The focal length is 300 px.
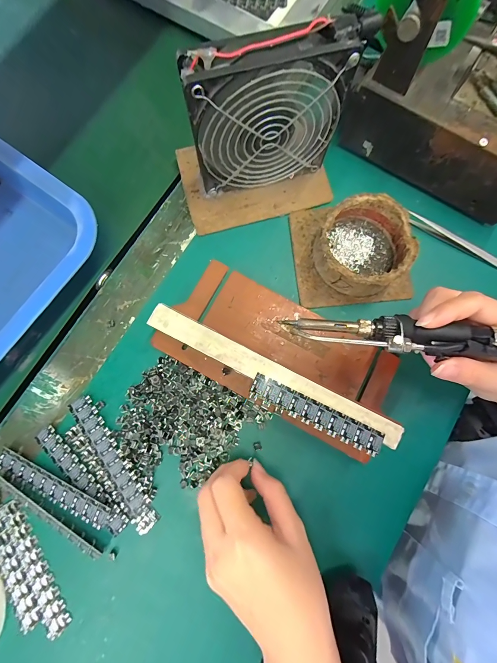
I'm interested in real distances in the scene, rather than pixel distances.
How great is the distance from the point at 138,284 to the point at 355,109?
26.1cm

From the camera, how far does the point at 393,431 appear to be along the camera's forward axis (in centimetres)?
23.2

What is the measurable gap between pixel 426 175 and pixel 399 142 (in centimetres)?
4.3

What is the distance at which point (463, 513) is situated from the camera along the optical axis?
0.738 feet

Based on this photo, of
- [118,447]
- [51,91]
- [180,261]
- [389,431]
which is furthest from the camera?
[51,91]

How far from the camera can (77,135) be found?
1.109 ft

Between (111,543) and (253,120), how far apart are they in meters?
0.36

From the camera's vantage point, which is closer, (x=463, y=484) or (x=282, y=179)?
(x=463, y=484)

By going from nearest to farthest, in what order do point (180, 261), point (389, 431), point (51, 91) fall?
1. point (389, 431)
2. point (180, 261)
3. point (51, 91)

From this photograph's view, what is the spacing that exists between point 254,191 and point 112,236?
0.15 m

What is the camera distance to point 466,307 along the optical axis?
197mm

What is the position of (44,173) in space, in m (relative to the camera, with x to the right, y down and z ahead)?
(-0.188, -0.146, 0.276)

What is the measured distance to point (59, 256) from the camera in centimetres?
30.2

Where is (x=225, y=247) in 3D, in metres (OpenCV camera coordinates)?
(-0.022, -0.082, 0.293)

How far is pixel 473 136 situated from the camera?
24.5 centimetres

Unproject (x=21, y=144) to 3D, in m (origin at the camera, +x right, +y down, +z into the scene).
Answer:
(-0.251, -0.206, 0.330)

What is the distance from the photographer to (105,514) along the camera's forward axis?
244 mm

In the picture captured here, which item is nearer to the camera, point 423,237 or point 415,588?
point 415,588

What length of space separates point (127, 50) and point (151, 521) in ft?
1.65

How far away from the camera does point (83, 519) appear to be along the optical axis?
243 millimetres

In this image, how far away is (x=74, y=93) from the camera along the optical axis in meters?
0.34

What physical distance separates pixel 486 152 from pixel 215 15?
0.31m
